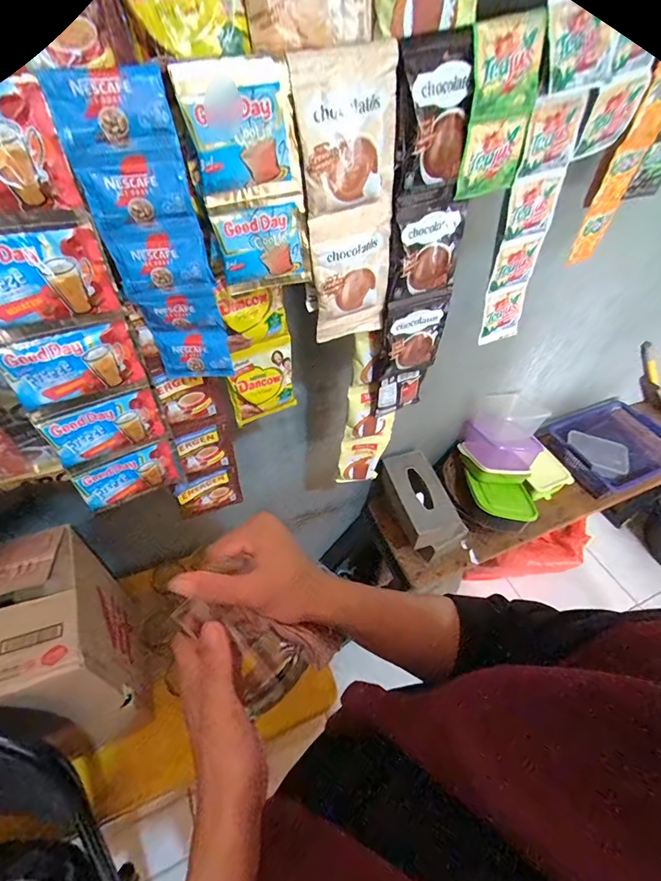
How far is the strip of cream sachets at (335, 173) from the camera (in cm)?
40.5
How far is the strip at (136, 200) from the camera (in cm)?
35.7
